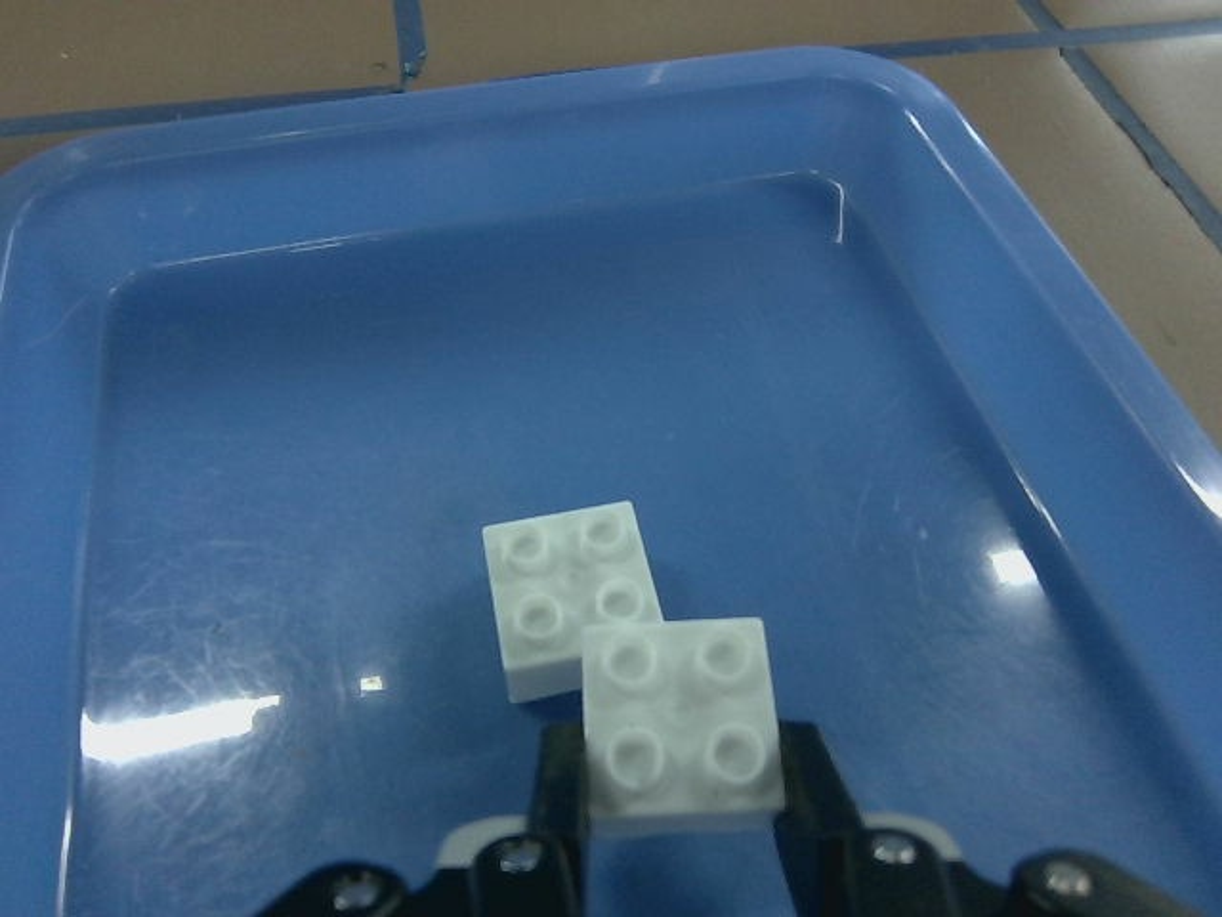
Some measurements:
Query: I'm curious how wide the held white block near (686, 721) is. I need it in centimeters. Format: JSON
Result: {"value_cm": 3.1}
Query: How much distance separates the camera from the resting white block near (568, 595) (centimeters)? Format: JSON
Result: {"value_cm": 17.2}
